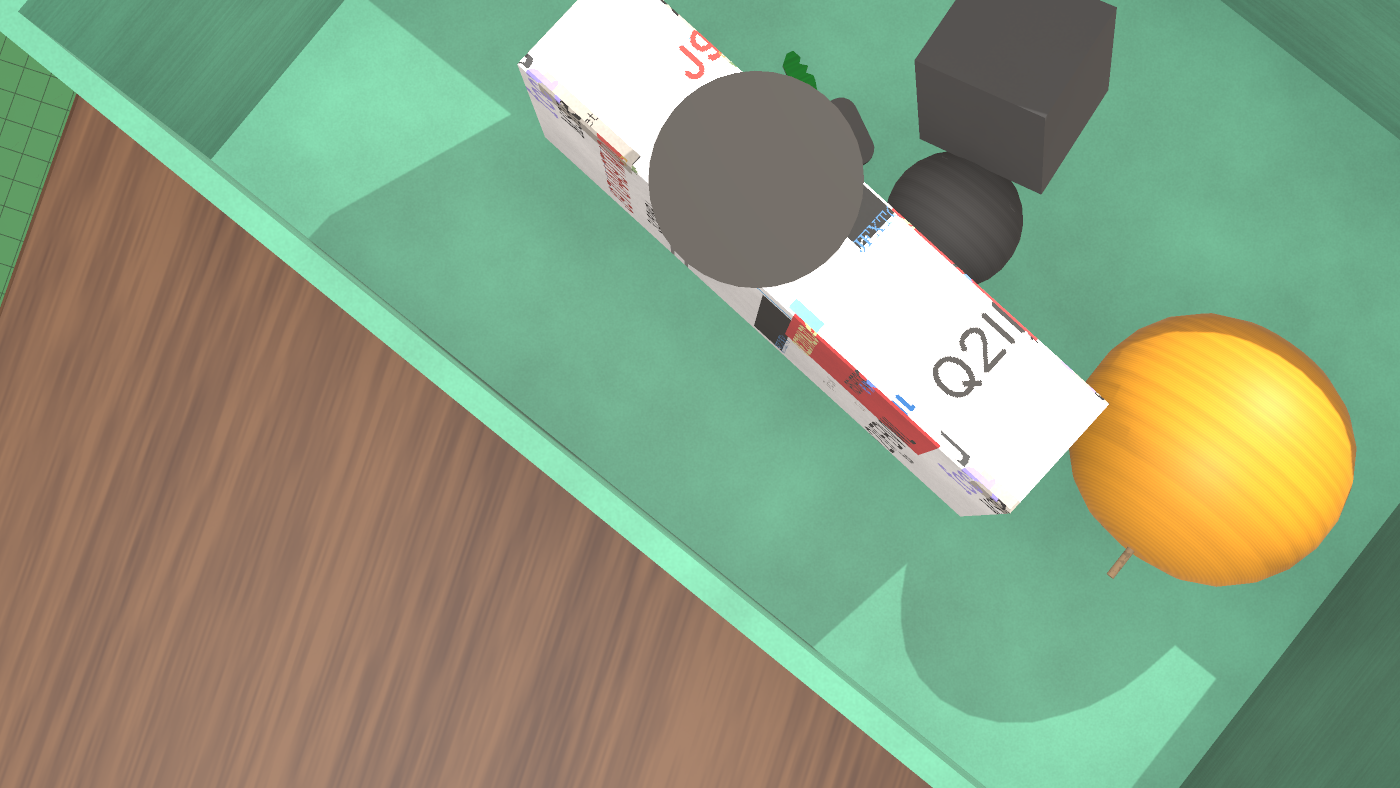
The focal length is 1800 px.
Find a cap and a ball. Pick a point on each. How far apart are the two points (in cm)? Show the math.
Cap: pixel (756, 179), depth ≈ 46.2 cm
Ball: pixel (961, 212), depth ≈ 54.1 cm
Offset across the image ≈ 6.4 cm
Depth offset = 54.1 − 46.2 = 7.9 cm
Straight-line distance = √(offset across the image² + depth offset²) = √(6.4² + 7.9²) = 10.2 cm
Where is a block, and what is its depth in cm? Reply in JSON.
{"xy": [1014, 82], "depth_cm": 51.0}
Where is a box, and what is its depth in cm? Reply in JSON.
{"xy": [853, 310], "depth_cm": 48.8}
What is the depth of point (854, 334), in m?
0.487
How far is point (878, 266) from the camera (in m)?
0.489
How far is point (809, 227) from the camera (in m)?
0.462
